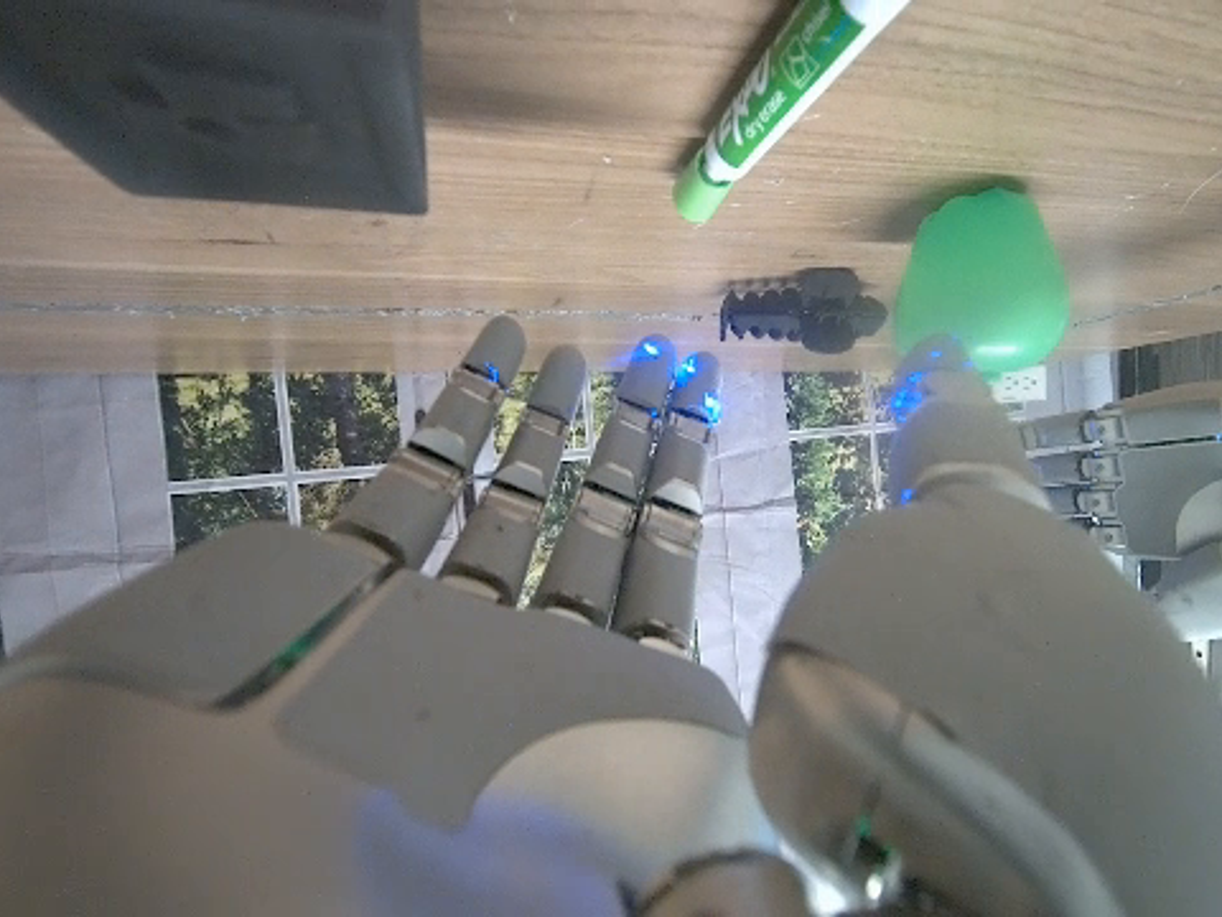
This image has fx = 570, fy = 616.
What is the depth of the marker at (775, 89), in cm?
14.7
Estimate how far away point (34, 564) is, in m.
0.558
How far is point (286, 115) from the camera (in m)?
0.084
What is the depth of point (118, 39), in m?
0.069
